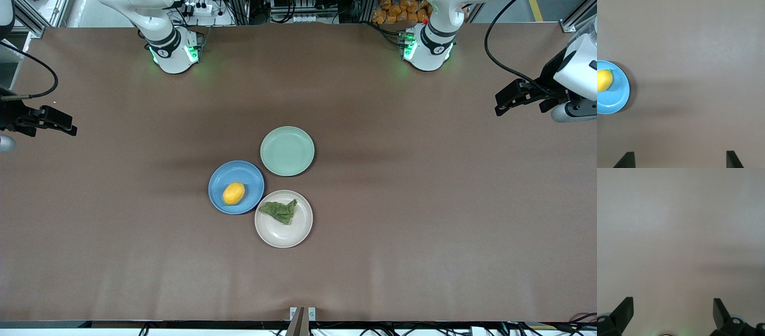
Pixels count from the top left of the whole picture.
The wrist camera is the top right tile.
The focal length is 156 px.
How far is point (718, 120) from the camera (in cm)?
60.9
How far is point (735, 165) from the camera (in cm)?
12.1
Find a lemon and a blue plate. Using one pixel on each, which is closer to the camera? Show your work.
Lemon: pixel (601, 79), depth ≈ 50.6 cm
Blue plate: pixel (614, 100), depth ≈ 58.6 cm
Compare the depths: 50.6 < 58.6
Closer: lemon
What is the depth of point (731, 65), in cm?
56.5
